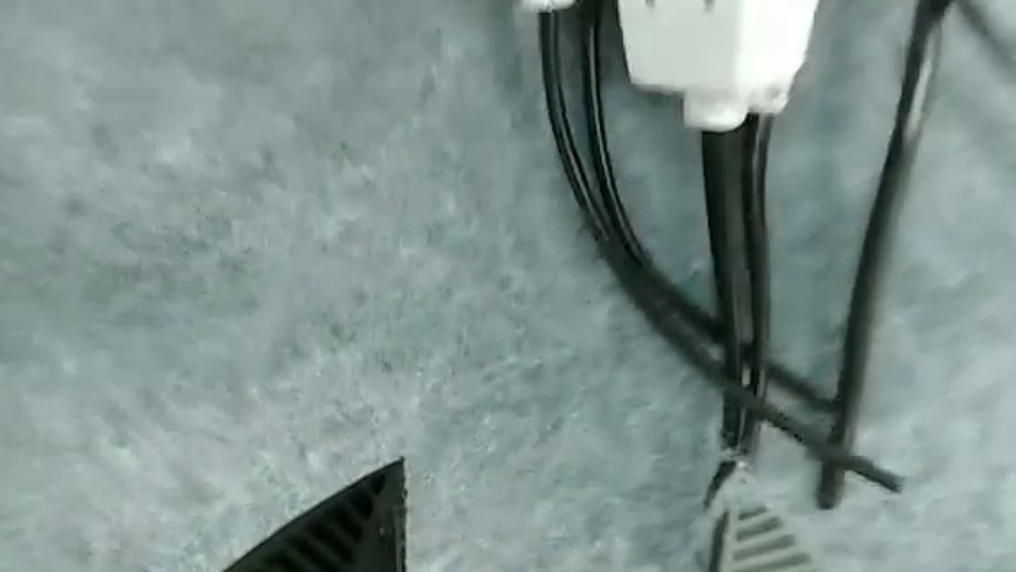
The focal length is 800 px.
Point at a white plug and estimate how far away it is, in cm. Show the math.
Location: (716, 13)
Edge pixels: (624, 35), (809, 35)
Size in the image = 809 - 624 = 185 px
Actual size: about 3.0 cm
Depth = focal length * actual size / size in the image = 800 * 3.0 / 185 = 13.0 cm
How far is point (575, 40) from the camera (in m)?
0.152
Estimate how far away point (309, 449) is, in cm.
19.1
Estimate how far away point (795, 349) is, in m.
0.176
